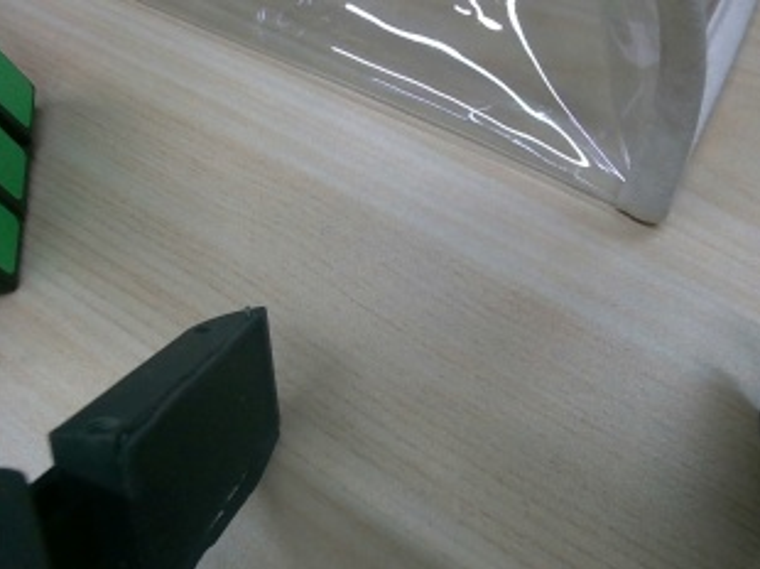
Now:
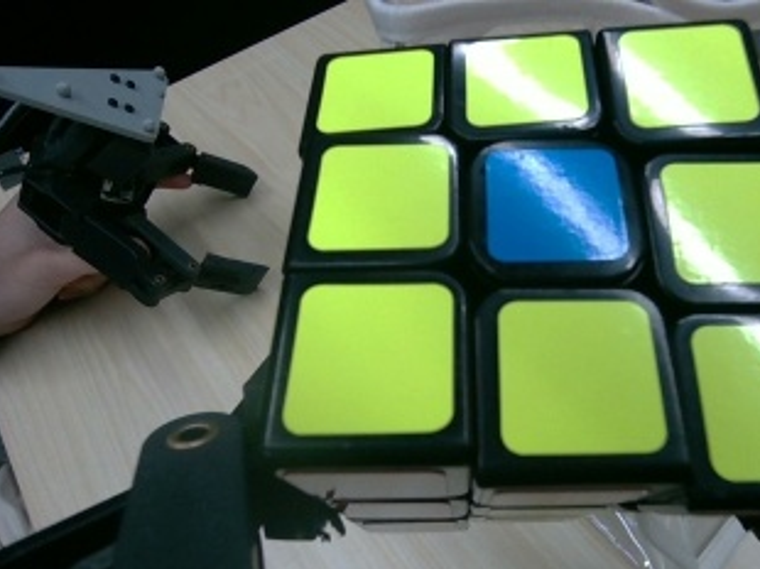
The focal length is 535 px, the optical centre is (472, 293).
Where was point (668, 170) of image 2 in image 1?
out of view
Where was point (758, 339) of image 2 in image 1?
out of view
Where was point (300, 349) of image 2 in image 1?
moved
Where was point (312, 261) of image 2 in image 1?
moved
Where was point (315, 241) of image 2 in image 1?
moved
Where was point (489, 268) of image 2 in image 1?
moved
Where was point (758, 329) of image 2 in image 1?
out of view
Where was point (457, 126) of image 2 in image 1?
moved
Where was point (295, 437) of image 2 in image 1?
moved
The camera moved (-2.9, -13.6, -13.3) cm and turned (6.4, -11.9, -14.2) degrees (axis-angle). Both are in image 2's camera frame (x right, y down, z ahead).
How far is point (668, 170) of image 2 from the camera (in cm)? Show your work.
In image 1: out of view, so can't triangulate
Depth ≈ 7.6 cm
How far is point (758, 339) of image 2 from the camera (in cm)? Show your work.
In image 1: out of view, so can't triangulate
Depth ≈ 6.6 cm
